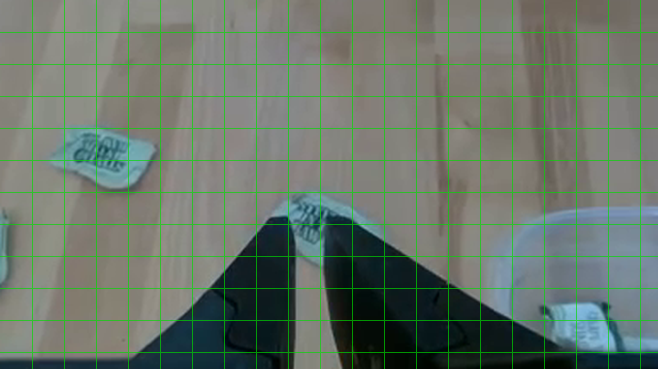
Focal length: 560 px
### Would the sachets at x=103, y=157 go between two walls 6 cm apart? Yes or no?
yes

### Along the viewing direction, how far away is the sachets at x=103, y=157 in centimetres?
I'd say 30.7 cm.

